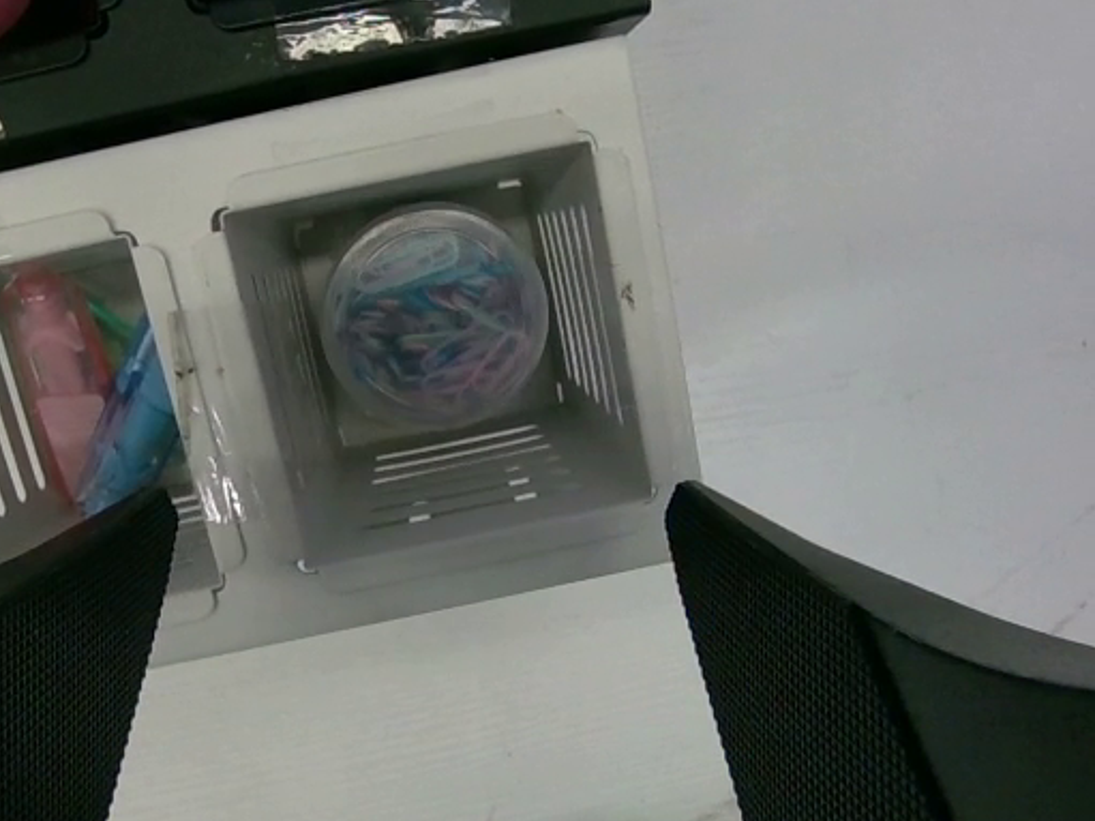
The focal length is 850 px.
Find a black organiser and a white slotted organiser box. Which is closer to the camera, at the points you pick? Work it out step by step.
Black organiser: pixel (189, 5), depth ≈ 15.6 cm
White slotted organiser box: pixel (328, 519), depth ≈ 19.7 cm
Comparison: 15.6 < 19.7
Answer: black organiser
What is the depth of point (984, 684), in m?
0.065
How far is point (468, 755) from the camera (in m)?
0.328
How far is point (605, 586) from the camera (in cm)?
31.7
